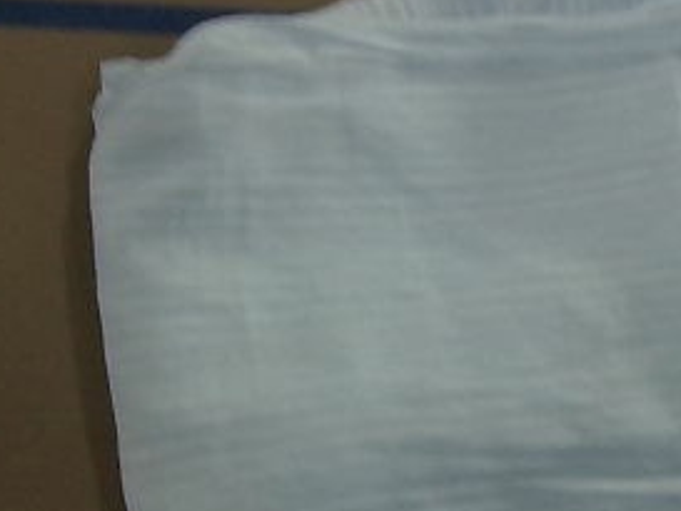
the spot at (654, 467) vs the spot at (452, 76) farther	The spot at (452, 76).
distance from camera to the spot at (235, 387)	29 centimeters.
sensor-to-spot at (278, 95) distance	32 centimeters.
the spot at (377, 362) depth estimate	29 centimeters.
spatial distance the spot at (629, 357) to the spot at (278, 95)	12 centimeters.
the spot at (629, 357) depth estimate	28 centimeters.
depth reading for the spot at (338, 342)	29 centimeters.
